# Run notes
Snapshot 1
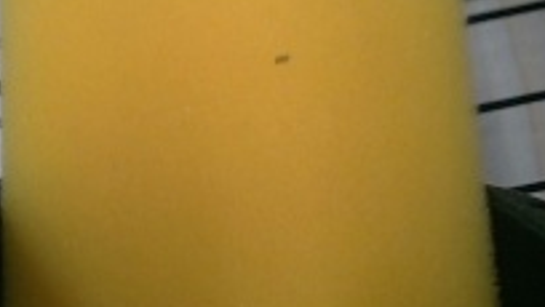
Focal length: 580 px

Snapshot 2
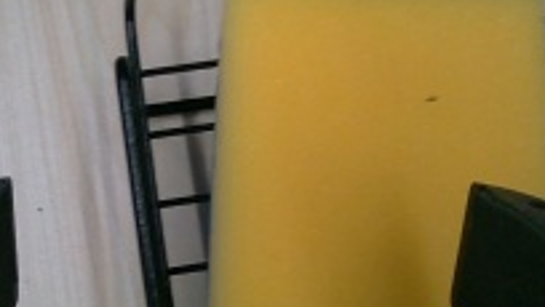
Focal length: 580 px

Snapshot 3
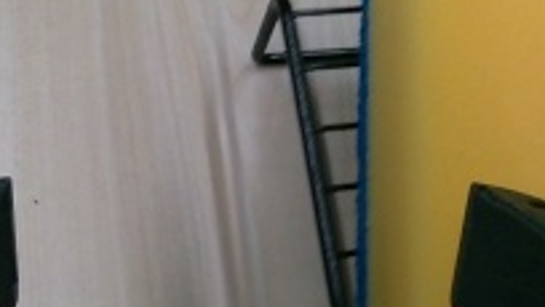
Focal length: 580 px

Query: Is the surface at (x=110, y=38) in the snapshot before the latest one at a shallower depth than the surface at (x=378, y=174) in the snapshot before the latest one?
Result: no
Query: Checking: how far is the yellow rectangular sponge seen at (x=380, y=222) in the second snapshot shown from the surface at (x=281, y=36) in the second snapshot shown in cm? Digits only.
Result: 4.5
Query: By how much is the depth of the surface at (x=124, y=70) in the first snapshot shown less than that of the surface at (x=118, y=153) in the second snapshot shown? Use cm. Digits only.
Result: 10.5
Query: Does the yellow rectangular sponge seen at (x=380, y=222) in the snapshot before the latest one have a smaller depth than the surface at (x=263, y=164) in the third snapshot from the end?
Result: no
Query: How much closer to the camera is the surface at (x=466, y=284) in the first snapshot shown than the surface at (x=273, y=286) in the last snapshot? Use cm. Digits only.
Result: 10.3
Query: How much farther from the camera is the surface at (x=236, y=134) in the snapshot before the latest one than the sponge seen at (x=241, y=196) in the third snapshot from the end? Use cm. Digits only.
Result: 4.8
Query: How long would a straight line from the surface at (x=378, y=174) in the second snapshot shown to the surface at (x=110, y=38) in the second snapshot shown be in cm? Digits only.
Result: 10.7
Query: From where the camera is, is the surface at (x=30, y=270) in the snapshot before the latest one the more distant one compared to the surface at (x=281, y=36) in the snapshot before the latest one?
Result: yes
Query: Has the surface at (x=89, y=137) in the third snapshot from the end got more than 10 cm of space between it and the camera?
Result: no
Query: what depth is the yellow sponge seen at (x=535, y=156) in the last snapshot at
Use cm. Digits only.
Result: 14.4
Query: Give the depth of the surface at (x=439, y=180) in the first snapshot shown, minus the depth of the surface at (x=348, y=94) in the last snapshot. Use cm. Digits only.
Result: -12.8
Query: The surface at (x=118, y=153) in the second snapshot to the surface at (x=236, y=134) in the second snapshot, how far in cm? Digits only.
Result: 7.0
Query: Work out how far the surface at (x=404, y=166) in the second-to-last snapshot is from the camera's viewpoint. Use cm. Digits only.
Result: 12.7
